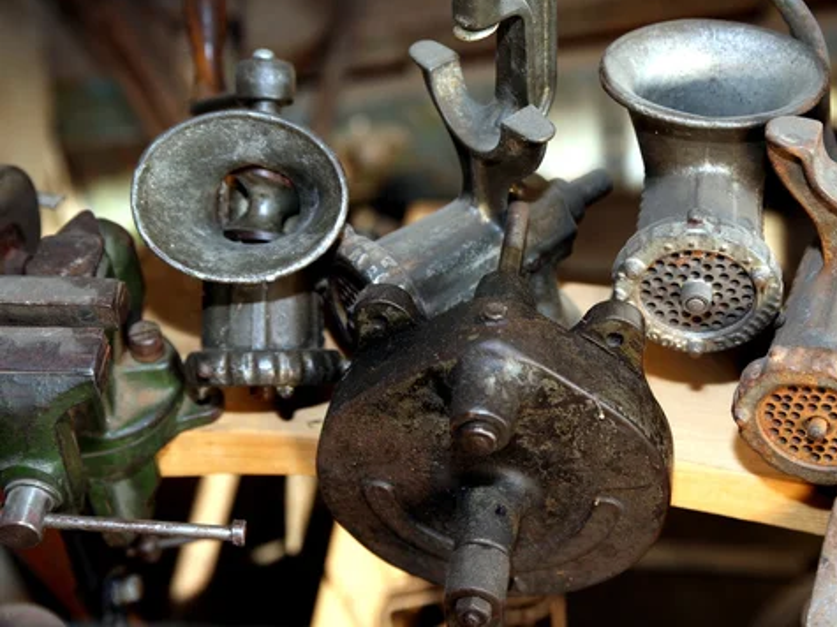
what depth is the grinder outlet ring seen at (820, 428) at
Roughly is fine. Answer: 72 centimeters, roughly.
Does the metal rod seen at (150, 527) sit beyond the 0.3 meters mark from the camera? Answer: Yes
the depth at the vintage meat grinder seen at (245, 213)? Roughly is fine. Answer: Roughly 80 centimeters.
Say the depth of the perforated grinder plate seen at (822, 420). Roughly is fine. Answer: Approximately 72 centimeters.
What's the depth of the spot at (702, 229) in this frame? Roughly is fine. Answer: About 74 centimeters.
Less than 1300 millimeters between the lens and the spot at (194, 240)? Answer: Yes
